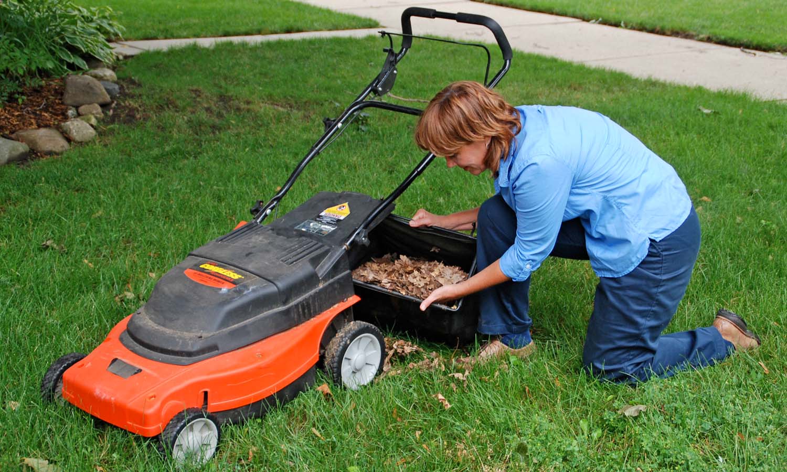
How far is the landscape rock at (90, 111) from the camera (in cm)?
544.5
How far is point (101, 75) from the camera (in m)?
5.973
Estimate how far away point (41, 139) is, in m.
4.977
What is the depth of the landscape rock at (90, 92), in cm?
554.3
